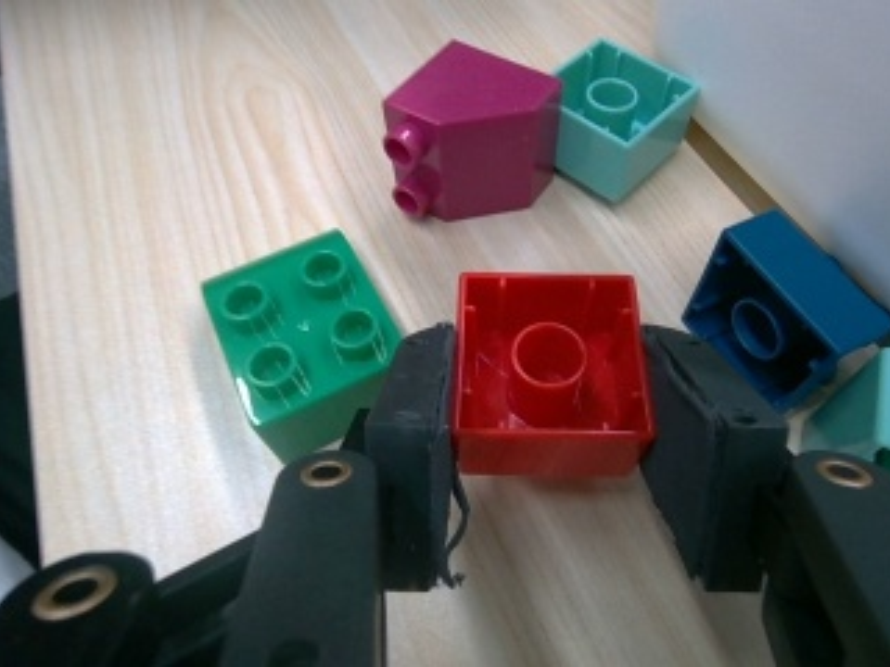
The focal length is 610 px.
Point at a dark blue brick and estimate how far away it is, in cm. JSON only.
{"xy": [782, 304], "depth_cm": 11.4}
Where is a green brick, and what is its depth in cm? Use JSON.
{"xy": [298, 340], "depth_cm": 11.7}
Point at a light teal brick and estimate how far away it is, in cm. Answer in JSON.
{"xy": [621, 95], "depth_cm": 15.6}
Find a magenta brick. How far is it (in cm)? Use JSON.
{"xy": [476, 129], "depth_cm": 13.6}
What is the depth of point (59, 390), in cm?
13.1
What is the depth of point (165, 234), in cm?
15.5
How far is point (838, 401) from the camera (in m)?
0.112
